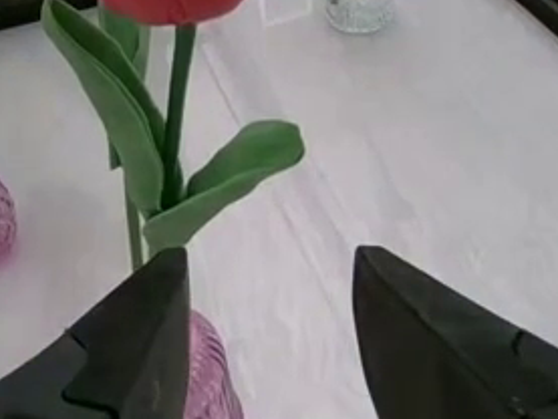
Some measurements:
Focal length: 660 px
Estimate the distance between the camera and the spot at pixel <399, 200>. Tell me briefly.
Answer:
Its depth is about 47.7 centimeters.
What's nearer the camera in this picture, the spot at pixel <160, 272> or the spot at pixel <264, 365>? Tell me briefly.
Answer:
The spot at pixel <160, 272>, it seems.
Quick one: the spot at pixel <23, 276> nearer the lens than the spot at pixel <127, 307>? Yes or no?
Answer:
No
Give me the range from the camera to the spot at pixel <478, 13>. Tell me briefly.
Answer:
It's about 62.4 centimeters away.
